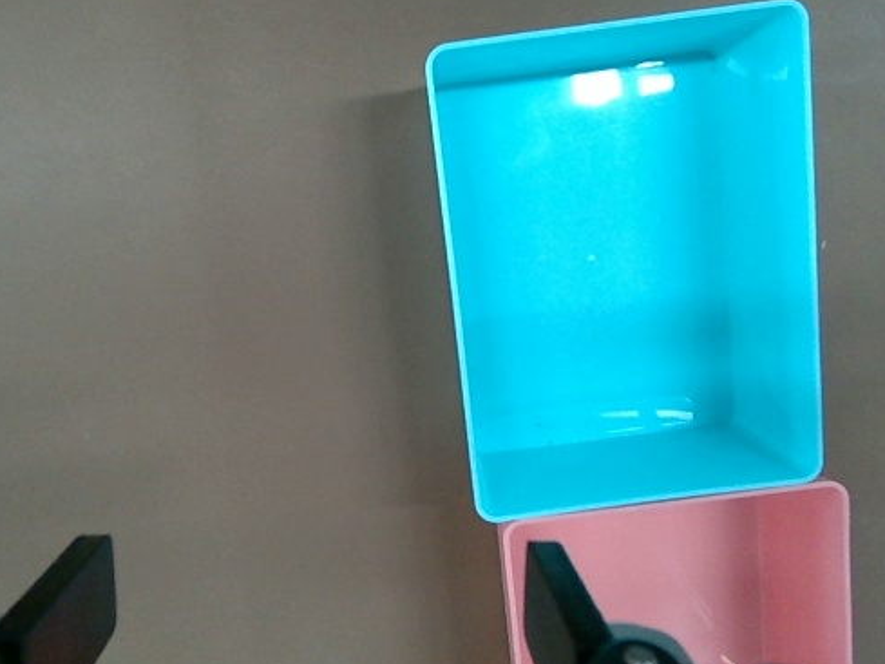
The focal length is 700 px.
Find the depth of the pink bin at (739, 574). No need to be exact. Answer in a sentence.
The depth of the pink bin at (739, 574) is 23 inches.

What's the actual width across the blue bin at (627, 161)? No need to be exact. Answer in a sentence.
The real width of the blue bin at (627, 161) is roughly 10 inches.

